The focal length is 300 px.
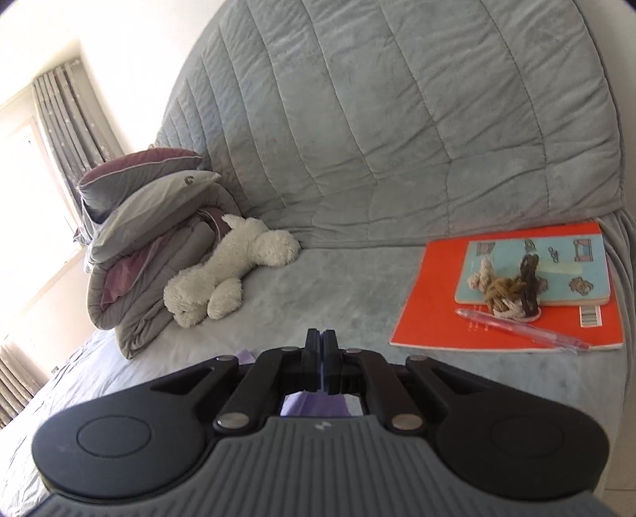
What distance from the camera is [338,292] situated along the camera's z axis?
43.2 centimetres

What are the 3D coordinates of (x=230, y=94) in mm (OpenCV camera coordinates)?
(-231, -439, 651)

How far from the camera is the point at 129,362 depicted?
1.996ft

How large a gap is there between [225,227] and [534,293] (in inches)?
30.35

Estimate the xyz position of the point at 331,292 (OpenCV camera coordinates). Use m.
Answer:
(0.017, 0.042, 0.438)

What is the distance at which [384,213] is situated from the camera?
1.458ft

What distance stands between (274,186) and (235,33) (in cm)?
41.1

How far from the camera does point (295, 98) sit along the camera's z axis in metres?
0.503

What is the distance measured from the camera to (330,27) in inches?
14.84

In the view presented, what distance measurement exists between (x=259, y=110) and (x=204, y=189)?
27.6 centimetres

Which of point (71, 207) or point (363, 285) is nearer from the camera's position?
point (363, 285)

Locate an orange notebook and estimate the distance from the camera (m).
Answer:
(437, 318), 0.284 m

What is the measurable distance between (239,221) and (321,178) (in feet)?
0.682

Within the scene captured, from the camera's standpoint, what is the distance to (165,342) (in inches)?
23.16

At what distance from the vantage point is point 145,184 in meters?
0.714

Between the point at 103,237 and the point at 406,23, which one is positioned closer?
the point at 406,23

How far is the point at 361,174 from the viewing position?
48.6cm

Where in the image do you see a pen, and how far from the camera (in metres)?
[524, 327], 0.204 metres

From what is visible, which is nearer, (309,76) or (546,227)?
(546,227)
